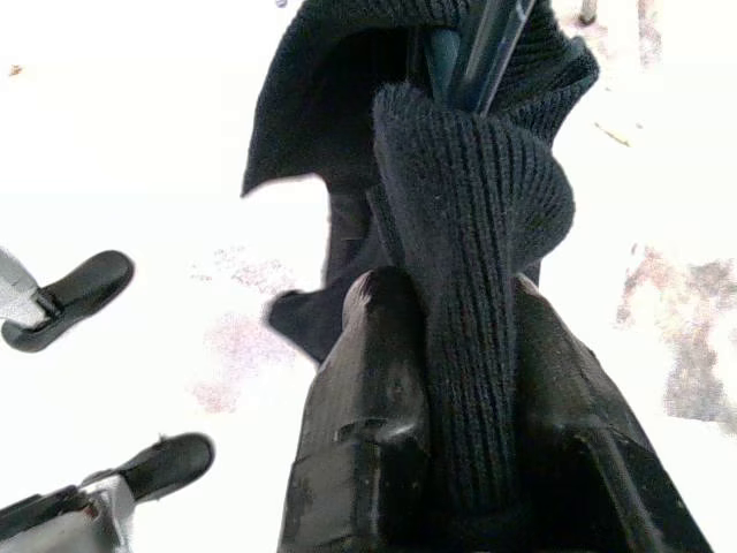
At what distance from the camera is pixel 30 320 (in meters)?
0.620

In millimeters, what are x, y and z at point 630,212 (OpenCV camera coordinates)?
(497, -110, 882)

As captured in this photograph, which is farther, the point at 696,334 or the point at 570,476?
the point at 696,334

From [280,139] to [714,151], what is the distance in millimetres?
1120

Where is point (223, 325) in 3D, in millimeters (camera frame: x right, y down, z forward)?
(-214, 81, 682)

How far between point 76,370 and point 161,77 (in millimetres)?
466

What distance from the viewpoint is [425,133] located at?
0.063 meters

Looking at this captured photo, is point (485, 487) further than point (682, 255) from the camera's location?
No

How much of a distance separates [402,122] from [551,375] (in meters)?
0.040

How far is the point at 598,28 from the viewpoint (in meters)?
0.940

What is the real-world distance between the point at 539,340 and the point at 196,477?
26.43 inches

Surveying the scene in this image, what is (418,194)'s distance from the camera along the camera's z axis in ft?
0.215

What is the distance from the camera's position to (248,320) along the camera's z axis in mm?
690

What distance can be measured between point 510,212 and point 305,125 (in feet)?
0.227

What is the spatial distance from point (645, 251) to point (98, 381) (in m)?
0.945

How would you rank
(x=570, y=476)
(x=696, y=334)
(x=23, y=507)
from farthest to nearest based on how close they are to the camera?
1. (x=696, y=334)
2. (x=23, y=507)
3. (x=570, y=476)

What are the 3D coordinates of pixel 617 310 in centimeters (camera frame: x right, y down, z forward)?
(44.9, 7.3, 83.8)

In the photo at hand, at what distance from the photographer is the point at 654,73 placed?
3.111 ft

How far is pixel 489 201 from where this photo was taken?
60 mm

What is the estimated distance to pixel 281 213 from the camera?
2.398 feet

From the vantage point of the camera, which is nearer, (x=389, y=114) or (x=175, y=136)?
(x=389, y=114)

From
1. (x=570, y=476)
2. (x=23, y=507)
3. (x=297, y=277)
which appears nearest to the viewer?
(x=570, y=476)

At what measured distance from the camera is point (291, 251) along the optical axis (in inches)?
28.46
